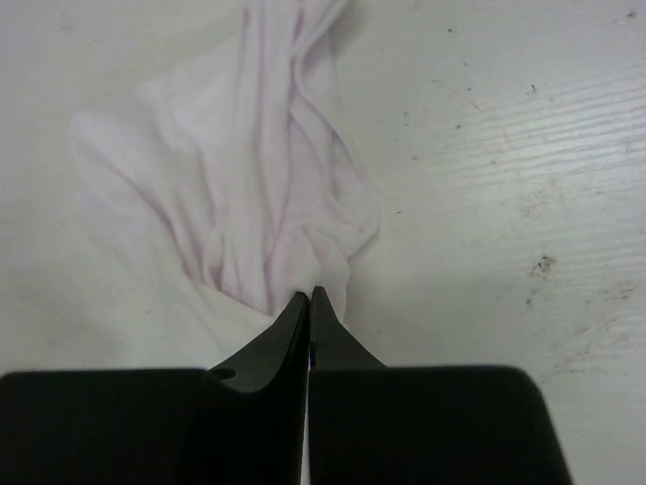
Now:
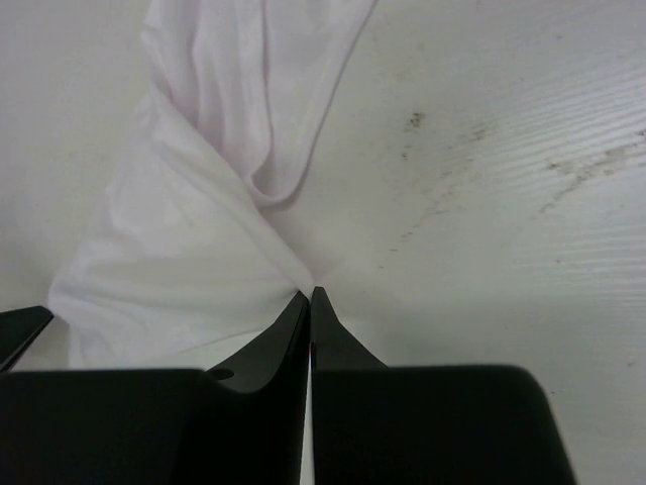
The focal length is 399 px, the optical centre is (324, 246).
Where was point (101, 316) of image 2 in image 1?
hidden
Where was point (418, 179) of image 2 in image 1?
[546, 330]
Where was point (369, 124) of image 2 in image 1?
[485, 260]
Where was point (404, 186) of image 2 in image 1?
[528, 335]
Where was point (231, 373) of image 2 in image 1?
on the gripper
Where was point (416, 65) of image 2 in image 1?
[546, 202]
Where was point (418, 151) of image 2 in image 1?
[547, 299]
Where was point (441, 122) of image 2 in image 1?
[577, 272]
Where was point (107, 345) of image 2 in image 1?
hidden
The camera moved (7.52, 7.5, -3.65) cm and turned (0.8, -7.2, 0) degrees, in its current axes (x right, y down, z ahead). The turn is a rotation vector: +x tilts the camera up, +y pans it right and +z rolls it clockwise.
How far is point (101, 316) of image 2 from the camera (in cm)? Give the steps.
Same point in image 1: hidden, so can't triangulate
Depth ≈ 32.9 cm
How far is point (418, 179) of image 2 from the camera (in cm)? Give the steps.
Same point in image 1: (546, 330)
Lens distortion: small
Without the rotation = (546, 330) rotated by (-0.8, 7.2, 0) degrees = (618, 343)
Shift in x = 618 − 418 = 200 px
Pixels from centre = 618 − 324 = 294 px
Depth = (focal length × move right − pixels from centre × move ahead) ÷ shift = (399 × 7.52 − 294 × (-3.65)) ÷ 200 = (3000.48 − (-1073.1)) ÷ 200 = 4073.58 ÷ 200 = 20.4 cm
